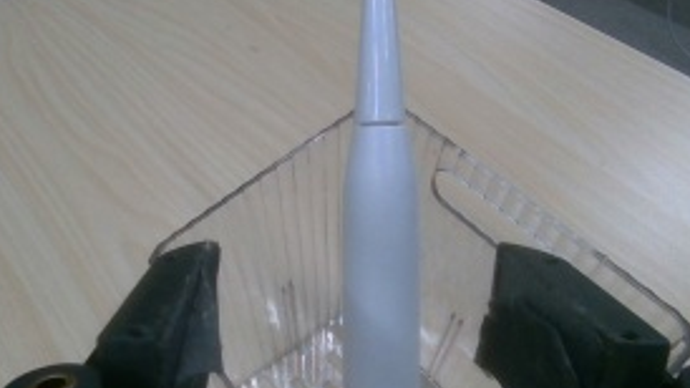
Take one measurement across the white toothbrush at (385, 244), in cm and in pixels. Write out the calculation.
Physical span ≈ 2.2 cm
Endpoints: (343, 244), (419, 244)
Span in pixels = 419 - 343 = 76 px
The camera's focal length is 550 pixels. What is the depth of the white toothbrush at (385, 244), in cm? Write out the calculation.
Depth = focal length * physical span / span in pixels = 550 * 2.2 / 76 = 15.9 cm
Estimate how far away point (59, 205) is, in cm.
30.4
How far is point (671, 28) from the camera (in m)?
1.37
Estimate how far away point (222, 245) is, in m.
0.17
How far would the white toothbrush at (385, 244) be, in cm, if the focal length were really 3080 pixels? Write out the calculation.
Depth = focal length * physical span / span in pixels = 3080 * 2.2 / 76 = 89.2 cm
